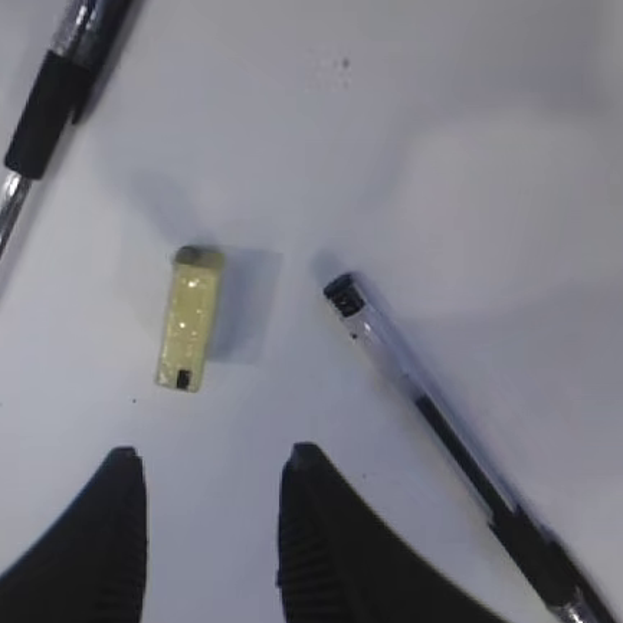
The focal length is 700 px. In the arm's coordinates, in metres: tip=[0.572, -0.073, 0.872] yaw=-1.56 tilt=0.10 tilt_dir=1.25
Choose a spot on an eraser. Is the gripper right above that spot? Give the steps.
Eraser: pixel (187, 338)
Where the gripper would land: (228, 307)
Gap right in the picture: about -0.009 m
Gap up in the picture: about 0.000 m
Picture right, in the arm's axes = (cos(yaw), sin(yaw)) = (cos(-1.56), sin(-1.56)) = (0.011, -1.000)
Picture up, in the arm's axes = (-sin(yaw), cos(yaw)) = (1.000, 0.011)
Move = gap right * picture right + gap up * picture up = -0.009 * (0.011, -1.000) + 0.000 * (1.000, 0.011) = (0.000, 0.009) m
Goal = tip + move = (0.572, -0.073) + (0.000, 0.009) = (0.572, -0.064) m
Distance to move = sqrt(0.000^2 + 0.009^2) = 0.009 m
Lined up (within 0.02 m)? 0.009 < 0.02, so yes
